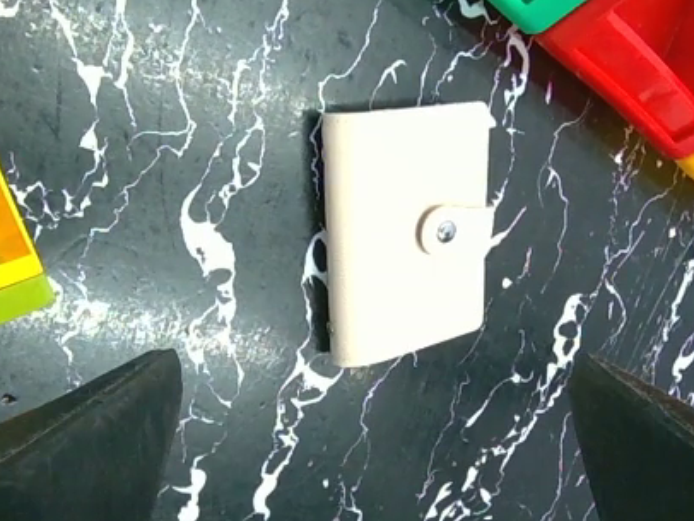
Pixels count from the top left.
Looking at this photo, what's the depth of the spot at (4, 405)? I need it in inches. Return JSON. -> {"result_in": 9}
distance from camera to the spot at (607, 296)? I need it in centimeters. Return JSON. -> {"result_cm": 38}
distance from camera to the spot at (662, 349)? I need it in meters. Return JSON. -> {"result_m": 0.42}
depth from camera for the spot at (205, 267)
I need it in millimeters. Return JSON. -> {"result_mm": 256}
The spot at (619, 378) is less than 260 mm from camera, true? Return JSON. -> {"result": true}
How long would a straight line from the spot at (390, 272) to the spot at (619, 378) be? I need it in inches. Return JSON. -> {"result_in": 6}
